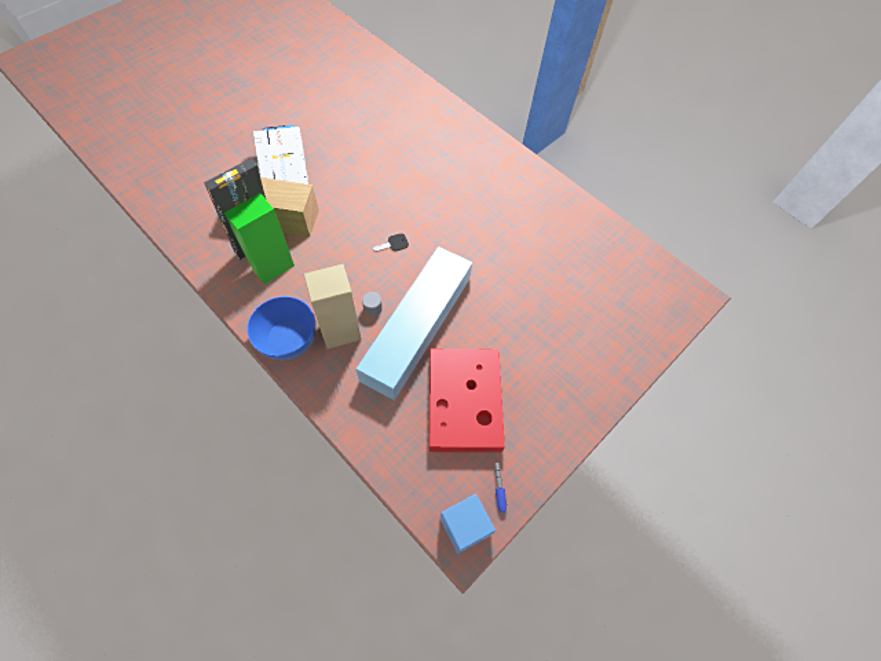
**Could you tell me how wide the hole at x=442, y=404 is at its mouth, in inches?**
0.6 in

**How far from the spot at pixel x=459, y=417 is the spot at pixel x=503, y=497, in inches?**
4.0 in

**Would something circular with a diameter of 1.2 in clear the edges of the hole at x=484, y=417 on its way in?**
nope

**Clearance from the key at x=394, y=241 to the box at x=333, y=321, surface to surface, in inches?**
4.2 in

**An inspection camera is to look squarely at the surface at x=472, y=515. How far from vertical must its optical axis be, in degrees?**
0°

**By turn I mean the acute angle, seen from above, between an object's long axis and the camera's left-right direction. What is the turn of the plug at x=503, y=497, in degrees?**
85°

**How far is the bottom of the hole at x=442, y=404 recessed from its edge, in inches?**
0.3 in

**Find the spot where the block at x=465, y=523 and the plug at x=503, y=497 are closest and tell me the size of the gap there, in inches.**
0.8 in

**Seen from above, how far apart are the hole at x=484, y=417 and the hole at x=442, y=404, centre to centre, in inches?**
2.1 in

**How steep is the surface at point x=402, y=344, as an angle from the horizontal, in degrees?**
0°

